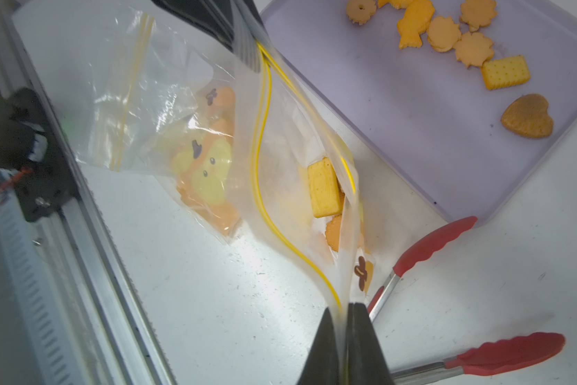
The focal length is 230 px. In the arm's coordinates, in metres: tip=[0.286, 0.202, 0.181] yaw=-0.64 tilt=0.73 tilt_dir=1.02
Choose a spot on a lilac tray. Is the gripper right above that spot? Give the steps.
Lilac tray: pixel (411, 120)
Where the gripper would land: (335, 318)
Error right in the picture ≈ 0.088 m
Error up in the picture ≈ 0.166 m
Picture right, in the arm's axes = (cos(yaw), sin(yaw)) = (cos(-0.64), sin(-0.64)) = (0.802, -0.597)
Picture up, in the arm's axes = (-sin(yaw), cos(yaw)) = (0.597, 0.802)
Move = error right × picture right + error up × picture up = 0.088 × (0.802, -0.597) + 0.166 × (0.597, 0.802) = (0.170, 0.081) m
New position = tip + move = (0.286, 0.202) + (0.170, 0.081) = (0.456, 0.283) m
Distance to move = √(0.170² + 0.081²) = 0.188 m
Lined up (within 0.02 m)? 0.188 ≥ 0.02, so no
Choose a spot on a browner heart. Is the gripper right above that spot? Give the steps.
Browner heart: pixel (526, 115)
Where the gripper would land: (335, 318)
Error right in the picture ≈ 0.205 m
Error up in the picture ≈ 0.159 m
Picture right, in the arm's axes = (cos(yaw), sin(yaw)) = (cos(-0.64), sin(-0.64)) = (0.802, -0.597)
Picture up, in the arm's axes = (-sin(yaw), cos(yaw)) = (0.597, 0.802)
Move = error right × picture right + error up × picture up = 0.205 × (0.802, -0.597) + 0.159 × (0.597, 0.802) = (0.259, 0.005) m
New position = tip + move = (0.286, 0.202) + (0.259, 0.005) = (0.545, 0.207) m
Distance to move = √(0.259² + 0.005²) = 0.259 m
Lined up (within 0.02 m)? 0.259 ≥ 0.02, so no
